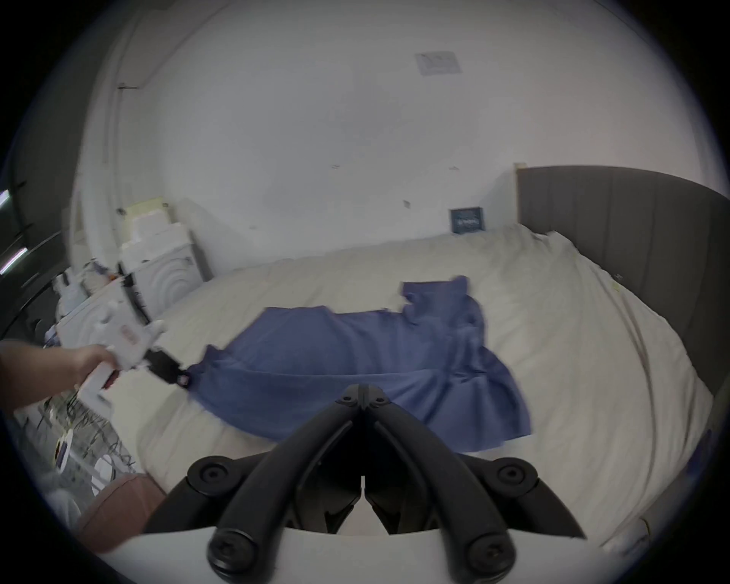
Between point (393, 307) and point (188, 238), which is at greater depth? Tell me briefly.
Point (188, 238).
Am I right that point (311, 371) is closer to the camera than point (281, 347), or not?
yes
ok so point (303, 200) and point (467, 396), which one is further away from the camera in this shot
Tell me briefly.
Point (303, 200).
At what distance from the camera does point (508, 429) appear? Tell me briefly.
I'd estimate 0.176 m.
